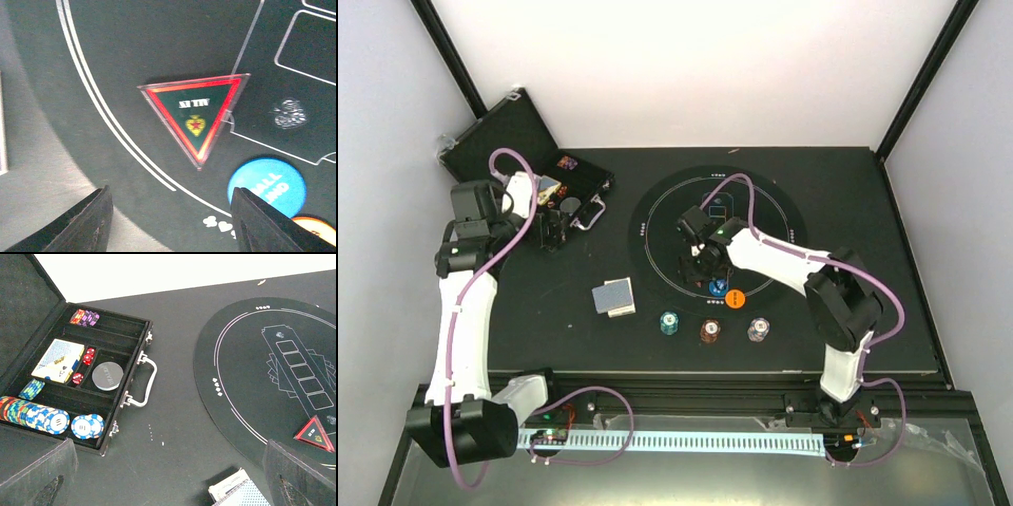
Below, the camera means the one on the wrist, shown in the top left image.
How far does the hand have to reach forward to get level with the red triangle marker at pixel (197, 112)?
=> Looking down the gripper's axis, the fingertips are behind the red triangle marker at pixel (197, 112) by 5.9cm.
Robot, how far forward along the gripper's pointing direction is the orange disc at pixel (315, 224) from your fingertips?
=> Depth-wise, along the approach, the orange disc at pixel (315, 224) lies in front of the fingers by 2.5cm.
does the gripper need to shift left to line up with the red triangle marker at pixel (197, 112)
Write 1 for yes and 0 for no.
=> 0
Looking at the image, how far left or right of the fingertips is the blue disc at pixel (267, 186)?
=> The TCP must translate sideways to align with the blue disc at pixel (267, 186), by 6.5cm right.
Give the two-axis move, ignoring depth, that centers the gripper on the orange disc at pixel (315, 224).
=> To line the gripper up with the orange disc at pixel (315, 224), it should move 9.8cm right and 4.7cm down.
